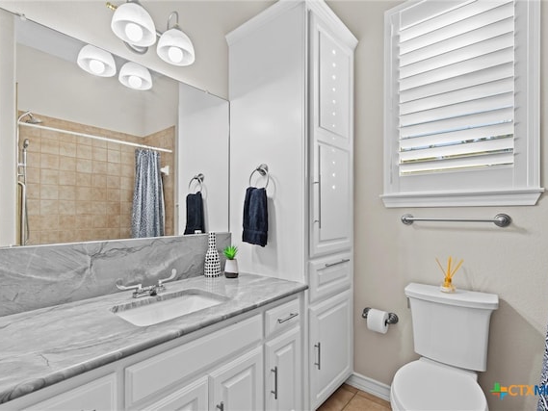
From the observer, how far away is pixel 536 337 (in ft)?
5.08

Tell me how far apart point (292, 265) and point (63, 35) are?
154cm

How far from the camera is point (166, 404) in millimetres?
988

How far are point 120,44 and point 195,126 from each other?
1.82ft

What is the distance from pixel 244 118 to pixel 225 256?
89 centimetres

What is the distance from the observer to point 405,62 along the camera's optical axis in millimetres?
1898

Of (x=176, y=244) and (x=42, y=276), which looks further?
(x=176, y=244)

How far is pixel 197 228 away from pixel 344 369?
1337 mm

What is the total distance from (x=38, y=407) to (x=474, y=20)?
8.00 feet

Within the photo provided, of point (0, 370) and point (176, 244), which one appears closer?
point (0, 370)

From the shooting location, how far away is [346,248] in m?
2.03

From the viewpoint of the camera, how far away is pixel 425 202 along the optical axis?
72.1 inches

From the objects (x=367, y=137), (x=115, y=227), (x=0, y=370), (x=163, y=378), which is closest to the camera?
(x=0, y=370)

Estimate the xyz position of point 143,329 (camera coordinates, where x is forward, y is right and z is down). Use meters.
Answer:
(1.00, -0.43, 0.41)

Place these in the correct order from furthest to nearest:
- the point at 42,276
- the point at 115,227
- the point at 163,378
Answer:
the point at 115,227, the point at 42,276, the point at 163,378

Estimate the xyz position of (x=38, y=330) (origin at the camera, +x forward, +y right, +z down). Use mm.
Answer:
(982, -786, 417)

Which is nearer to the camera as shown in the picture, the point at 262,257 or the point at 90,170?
the point at 90,170

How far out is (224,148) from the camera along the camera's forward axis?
6.57ft

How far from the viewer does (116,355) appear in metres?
0.84

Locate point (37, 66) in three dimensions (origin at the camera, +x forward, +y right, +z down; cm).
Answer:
(122, -98, -57)

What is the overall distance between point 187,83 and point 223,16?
60 cm

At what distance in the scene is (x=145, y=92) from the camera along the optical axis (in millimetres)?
1613

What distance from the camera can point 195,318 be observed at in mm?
1106
